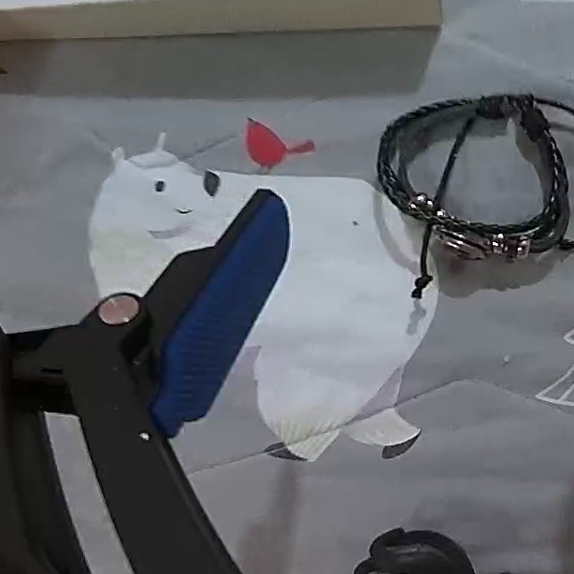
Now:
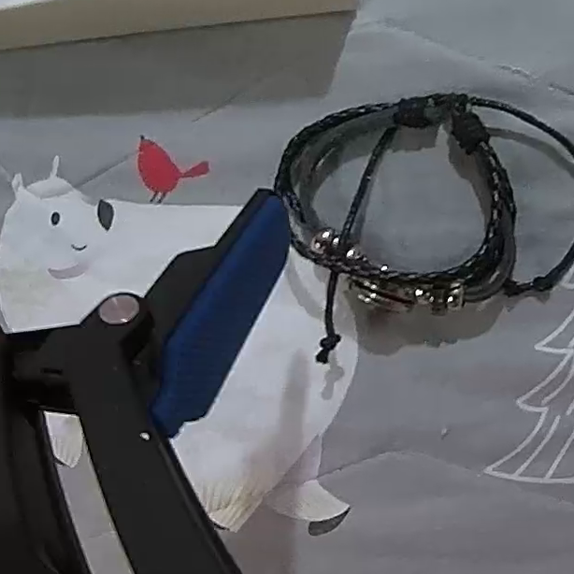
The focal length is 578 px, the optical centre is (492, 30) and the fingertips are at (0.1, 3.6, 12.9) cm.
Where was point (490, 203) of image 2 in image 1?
[550, 177]
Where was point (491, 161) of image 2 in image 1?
[551, 145]
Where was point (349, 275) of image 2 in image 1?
[441, 226]
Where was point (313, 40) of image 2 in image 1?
[404, 48]
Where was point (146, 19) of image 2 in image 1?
[248, 21]
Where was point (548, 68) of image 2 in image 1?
out of view
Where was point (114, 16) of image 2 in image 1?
[218, 17]
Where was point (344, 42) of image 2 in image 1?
[432, 51]
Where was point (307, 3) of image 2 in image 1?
[398, 18]
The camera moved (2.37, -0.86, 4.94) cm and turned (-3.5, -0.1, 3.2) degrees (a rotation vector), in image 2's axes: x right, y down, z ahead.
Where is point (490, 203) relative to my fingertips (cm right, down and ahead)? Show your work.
Match in image 1: (550, 177)
Lens distortion: small
Corrected for the turn = (550, 177) rotated by (3.5, 0.1, -3.2) degrees = (557, 137)
Shift in x = 557 − 490 = 67 px
Pixels from centre = 557 − 492 = 65 px
Depth = (focal length × move right − pixels from centre × move ahead) ÷ shift = (578 × 2.37 − 65 × 4.94) ÷ 67 = (1369.86 − 321.1) ÷ 67 = 1048.76 ÷ 67 = 15.7 cm
Right of the camera ≈ 0.0 cm
Down from the camera ≈ 4.9 cm
From the fingertips = (right, down, depth) − fingertips = (0.0, 4.9, 15.7) − (0.1, 3.6, 12.9) = (-0.1, 1.3, 2.8) cm
Is that point where the fingertips would close? no
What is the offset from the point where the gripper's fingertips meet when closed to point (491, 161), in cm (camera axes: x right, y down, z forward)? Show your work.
Match in image 1: (551, 145)
Lens distortion: small
Corrected for the turn = (551, 145) rotated by (3.5, 0.1, -3.2) degrees = (557, 105)
Shift in x = 557 − 491 = 66 px
Pixels from centre = 557 − 492 = 65 px
Depth = (focal length × move right − pixels from centre × move ahead) ÷ shift = (578 × 2.37 − 65 × 4.94) ÷ 66 = (1369.86 − 321.1) ÷ 66 = 1048.76 ÷ 66 = 15.9 cm
Right of the camera = (x − centre x) × depth ÷ focal length = (491 − 492) × 15.9 ÷ 578 = 0.0 cm
Down from the camera = (y − centre y) × depth ÷ focal length = (161 − 30) × 15.9 ÷ 578 = 3.6 cm
From the fingertips = (right, down, depth) − fingertips = (0.0, 3.6, 15.9) − (0.1, 3.6, 12.9) = (-0.1, 0.0, 3.0) cm
Is that point where the fingertips would close? no
